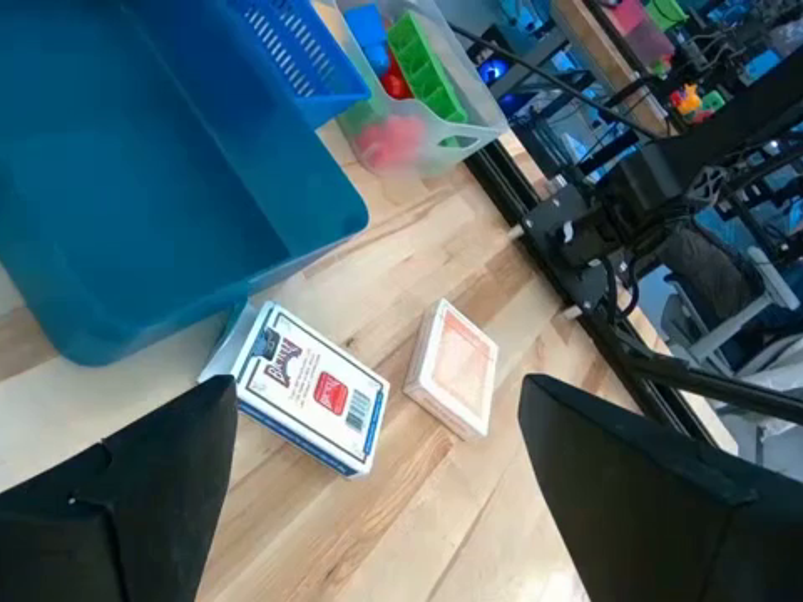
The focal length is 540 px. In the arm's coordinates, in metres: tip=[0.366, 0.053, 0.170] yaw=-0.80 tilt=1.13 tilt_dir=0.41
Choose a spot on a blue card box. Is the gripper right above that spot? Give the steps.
Blue card box: at (308, 393)
Where the gripper would land: (106, 563)
Offset right in the picture ~ 0.081 m
Offset up in the picture ~ 0.095 m
Picture right, in the arm's axes = (cos(yaw), sin(yaw)) = (cos(-0.80), sin(-0.80)) = (0.697, -0.717)
Picture up, in the arm's axes = (-sin(yaw), cos(yaw)) = (0.717, 0.697)
Move = offset right * picture right + offset up * picture up = 0.081 * (0.697, -0.717) + 0.095 * (0.717, 0.697) = (0.125, 0.008) m
Target = tip + move = (0.366, 0.053) + (0.125, 0.008) = (0.491, 0.061) m
Length of the move = sqrt(0.125**2 + 0.008**2) = 0.125 m
Lined up (within 0.02 m)? 0.125 >= 0.02, so no
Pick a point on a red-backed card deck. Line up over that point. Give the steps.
Red-backed card deck: at (457, 368)
Where the gripper would land: (106, 563)
Offset right in the picture ~ 0.208 m
Offset up in the picture ~ 0.156 m
Picture right, in the arm's axes = (cos(yaw), sin(yaw)) = (cos(-0.80), sin(-0.80)) = (0.697, -0.717)
Picture up, in the arm's axes = (-sin(yaw), cos(yaw)) = (0.717, 0.697)
Move = offset right * picture right + offset up * picture up = 0.208 * (0.697, -0.717) + 0.156 * (0.717, 0.697) = (0.257, -0.040) m
Target = tip + move = (0.366, 0.053) + (0.257, -0.040) = (0.623, 0.013) m
Length of the move = sqrt(0.257**2 + (-0.040)**2) = 0.260 m
Lined up before moving (within 0.02 m)? 0.260 >= 0.02, so no
